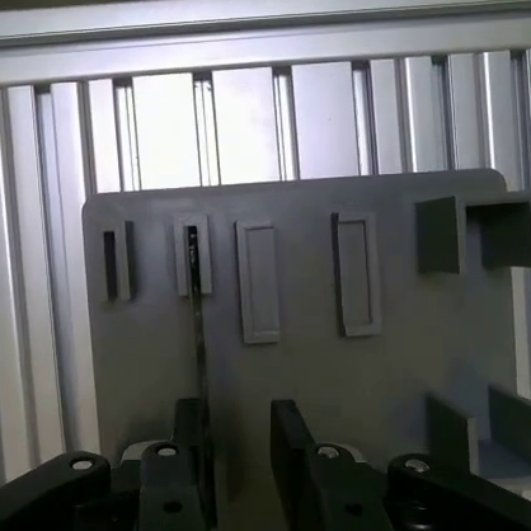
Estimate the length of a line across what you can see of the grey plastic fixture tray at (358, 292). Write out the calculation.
Actual size ≈ 20.5 cm
Edges: (95, 376), (513, 348)
Apparent size = sqrt((513 - 95)^2 + (376 - 348)^2) = 419 px
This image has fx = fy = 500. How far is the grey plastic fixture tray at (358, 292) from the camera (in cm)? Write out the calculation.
Depth = focal length * actual size / apparent size = 500 * 20.5 / 419 = 24.5 cm
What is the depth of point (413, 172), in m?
0.243
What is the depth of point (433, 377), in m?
0.242
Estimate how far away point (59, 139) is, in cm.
24.8
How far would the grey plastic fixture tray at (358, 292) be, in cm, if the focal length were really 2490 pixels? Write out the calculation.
Depth = focal length * actual size / apparent size = 2490 * 20.5 / 419 = 121.8 cm
